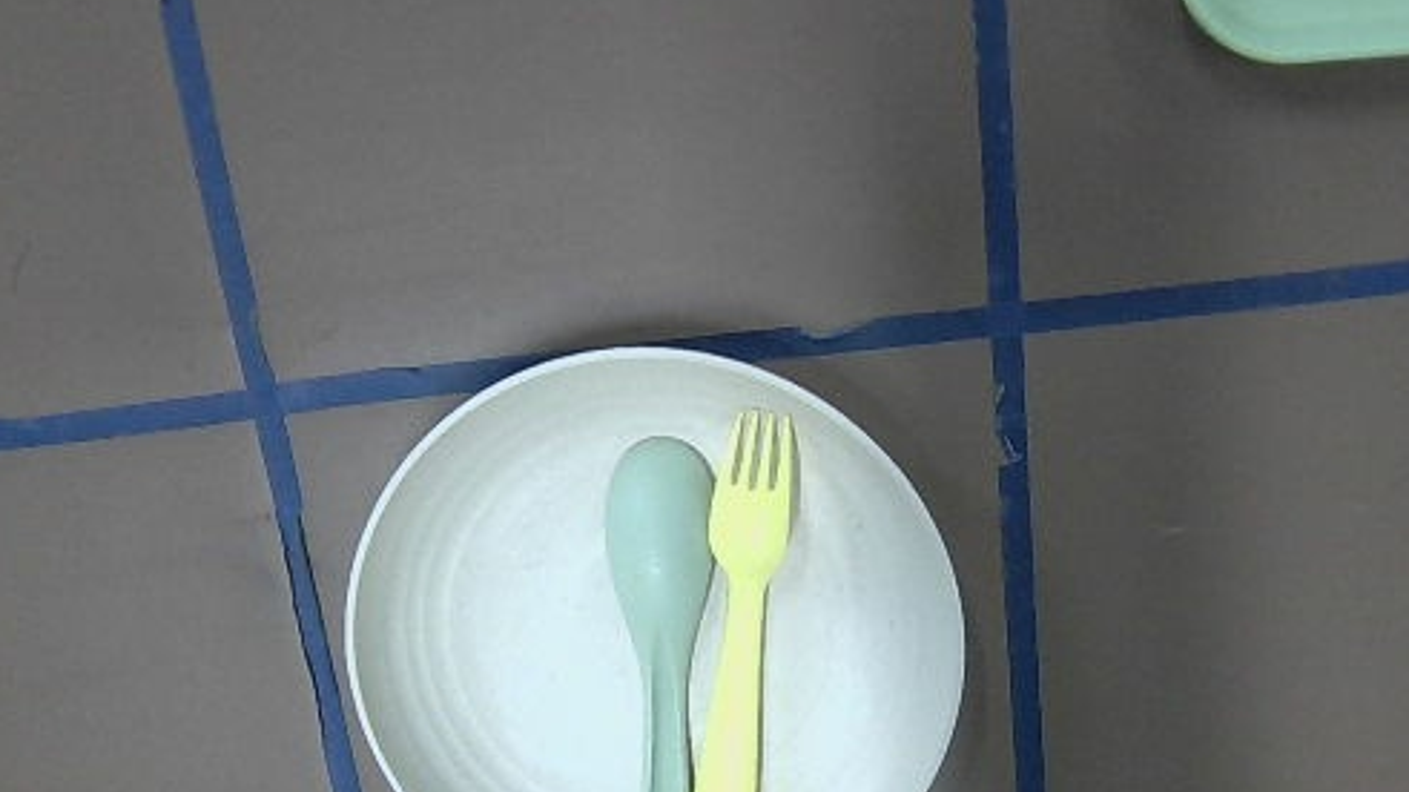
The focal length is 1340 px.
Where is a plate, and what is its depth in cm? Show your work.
Location: (486, 644)
Edge pixels: (348, 639), (962, 639)
Size in the image = 962 - 348 = 614 px
True size ~ 19.8 cm
Depth = focal length * true size / size in the image = 1340 * 19.8 / 614 = 43.2 cm
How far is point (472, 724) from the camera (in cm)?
46.3
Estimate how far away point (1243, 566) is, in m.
0.44
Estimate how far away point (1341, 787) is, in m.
0.46
